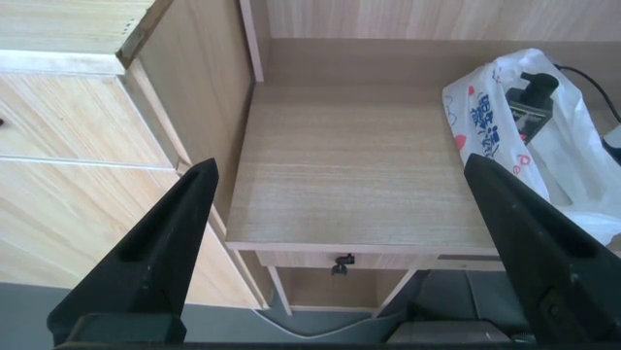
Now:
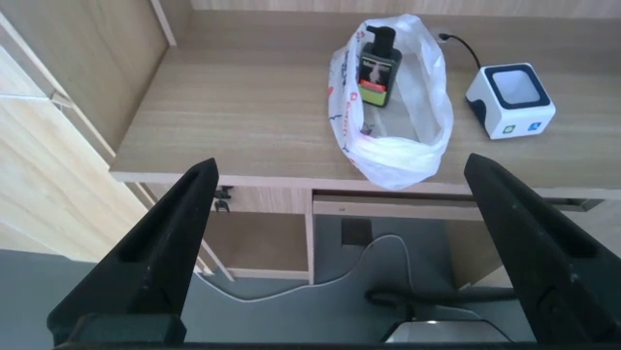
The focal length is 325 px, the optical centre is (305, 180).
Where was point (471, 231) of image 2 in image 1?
hidden
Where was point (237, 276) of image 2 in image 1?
[295, 310]
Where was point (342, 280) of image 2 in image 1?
[405, 312]
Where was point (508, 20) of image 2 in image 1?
[619, 45]
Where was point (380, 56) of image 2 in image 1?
[532, 106]
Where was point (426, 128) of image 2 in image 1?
[575, 184]
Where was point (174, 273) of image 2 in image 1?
on the gripper
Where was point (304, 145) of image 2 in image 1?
[439, 204]
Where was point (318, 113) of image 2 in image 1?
[445, 163]
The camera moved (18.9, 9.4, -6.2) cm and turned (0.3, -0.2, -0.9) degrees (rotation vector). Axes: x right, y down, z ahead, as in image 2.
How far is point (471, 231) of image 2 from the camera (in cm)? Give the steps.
In image 1: hidden, so can't triangulate
Estimated depth ≈ 96.5 cm
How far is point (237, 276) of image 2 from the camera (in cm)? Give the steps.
In image 1: (295, 310)
Lens distortion: small
Without the rotation = (295, 310) rotated by (-0.3, 0.2, 0.9) degrees = (294, 312)
Parallax in x = 294 - 237 = 57 px
Pixels from centre = 294 - 305 = -11 px
Depth = (focal length * move right - pixels from centre * move ahead) / parallax = (325 * 18.9 - (-11) * (-6.2)) / 57 = (6142.5 - 68.2) / 57 = 6074.3 / 57 = 106.6 cm
